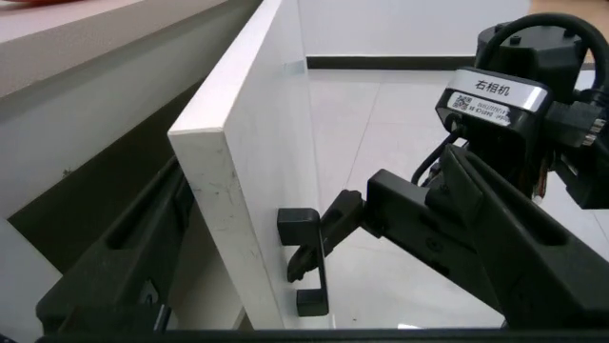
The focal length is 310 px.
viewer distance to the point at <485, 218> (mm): 97
